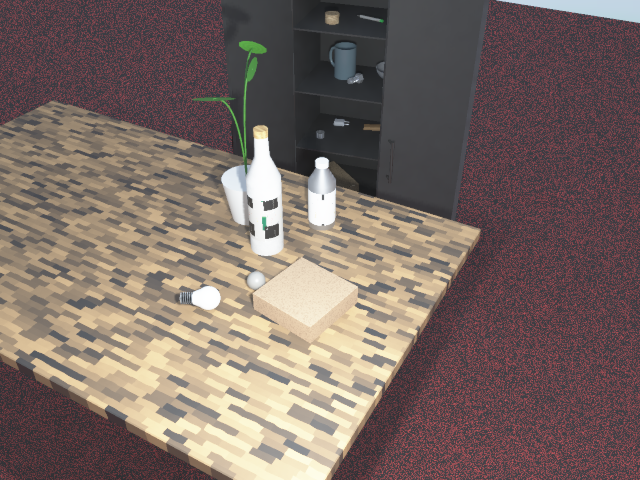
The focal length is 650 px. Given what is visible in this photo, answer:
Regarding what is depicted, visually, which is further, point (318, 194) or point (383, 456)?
point (383, 456)

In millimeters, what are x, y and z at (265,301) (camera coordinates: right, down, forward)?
(-108, 122, 1291)

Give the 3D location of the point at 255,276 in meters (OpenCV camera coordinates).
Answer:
(-0.135, 0.076, 1.359)

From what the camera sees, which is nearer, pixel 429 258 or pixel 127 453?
pixel 429 258

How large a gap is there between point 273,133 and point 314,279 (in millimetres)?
1068

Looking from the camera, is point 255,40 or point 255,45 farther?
point 255,40

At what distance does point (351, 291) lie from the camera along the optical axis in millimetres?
1312

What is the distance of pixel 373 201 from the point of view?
1654mm

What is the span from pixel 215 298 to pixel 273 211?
0.766 ft

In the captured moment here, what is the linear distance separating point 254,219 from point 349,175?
124.7cm

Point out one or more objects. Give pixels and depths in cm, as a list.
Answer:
- bulb (202, 298): 130.3 cm

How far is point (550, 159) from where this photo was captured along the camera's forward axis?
325.1 centimetres

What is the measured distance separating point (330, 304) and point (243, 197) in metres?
0.374

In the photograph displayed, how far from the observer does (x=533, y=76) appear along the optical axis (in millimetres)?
4075

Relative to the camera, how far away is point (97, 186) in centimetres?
170.8

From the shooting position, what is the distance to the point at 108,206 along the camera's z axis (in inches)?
64.30

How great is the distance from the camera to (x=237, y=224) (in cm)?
157.3

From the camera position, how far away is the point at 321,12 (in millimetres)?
2286
